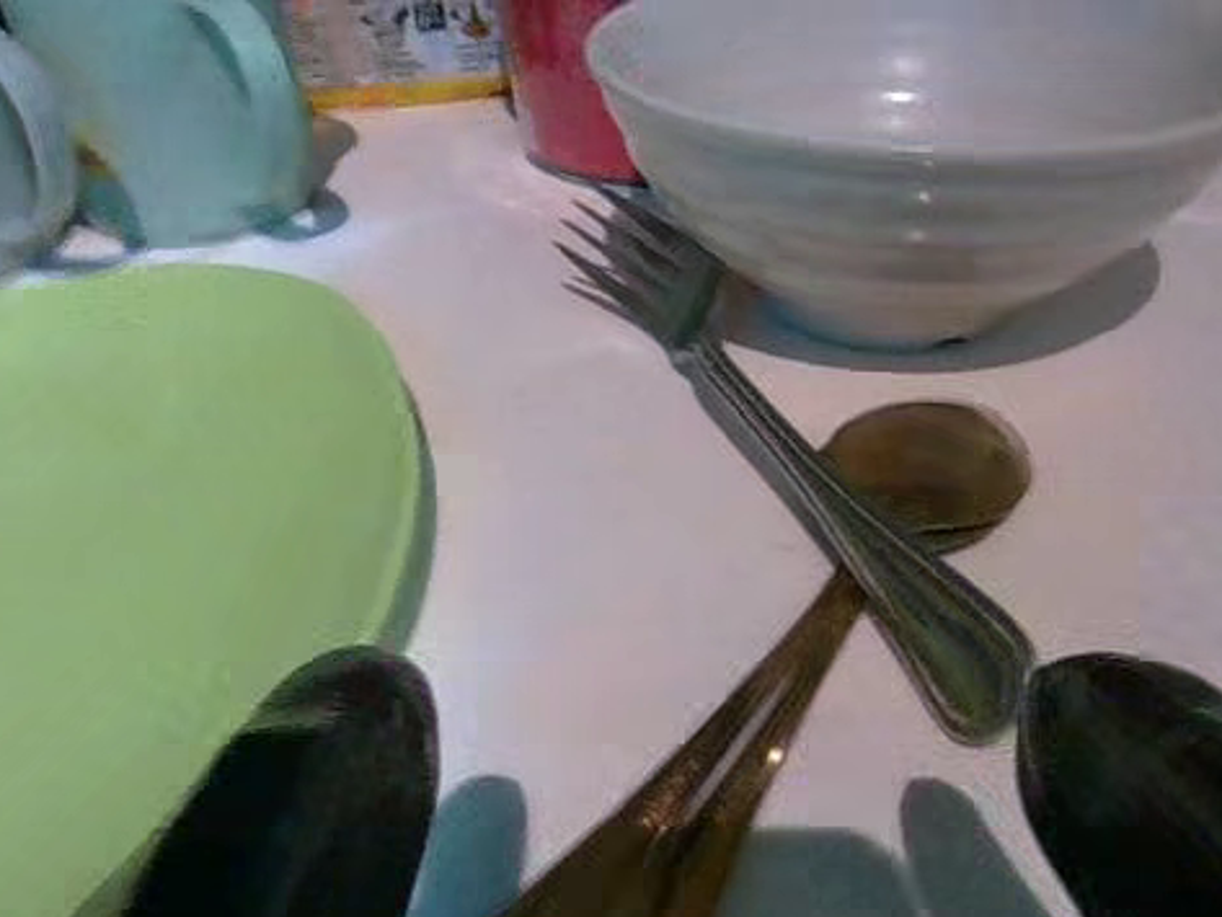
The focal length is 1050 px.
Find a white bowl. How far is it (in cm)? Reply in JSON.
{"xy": [905, 122], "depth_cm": 28.2}
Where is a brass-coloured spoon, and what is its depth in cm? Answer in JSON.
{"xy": [944, 466], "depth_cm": 21.5}
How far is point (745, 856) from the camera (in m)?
0.152
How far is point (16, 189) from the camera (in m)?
0.289
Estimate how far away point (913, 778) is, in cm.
16.1
